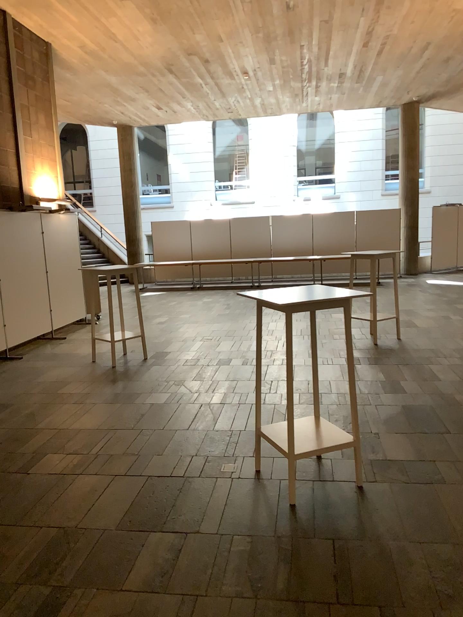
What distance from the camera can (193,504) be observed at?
2982mm

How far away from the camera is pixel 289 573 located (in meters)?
2.34

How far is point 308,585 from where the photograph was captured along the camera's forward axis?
226 cm

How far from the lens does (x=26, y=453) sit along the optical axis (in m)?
3.72

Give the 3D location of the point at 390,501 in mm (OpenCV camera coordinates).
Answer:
(904, 1127, 2898)

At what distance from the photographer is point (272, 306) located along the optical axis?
9.62 ft

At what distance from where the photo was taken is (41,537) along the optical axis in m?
2.70

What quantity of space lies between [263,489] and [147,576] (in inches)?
37.6

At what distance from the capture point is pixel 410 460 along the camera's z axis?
337 cm

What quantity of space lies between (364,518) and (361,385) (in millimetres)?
2271

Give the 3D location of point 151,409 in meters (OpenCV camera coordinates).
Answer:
(-0.69, 0.96, 4.54)

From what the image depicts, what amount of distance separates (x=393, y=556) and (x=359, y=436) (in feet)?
4.47

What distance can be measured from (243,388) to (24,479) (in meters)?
2.22

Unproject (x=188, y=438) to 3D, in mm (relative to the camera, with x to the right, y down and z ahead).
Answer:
(-322, 1041, 3902)

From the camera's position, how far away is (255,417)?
326 cm

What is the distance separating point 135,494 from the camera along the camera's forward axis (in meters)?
3.11
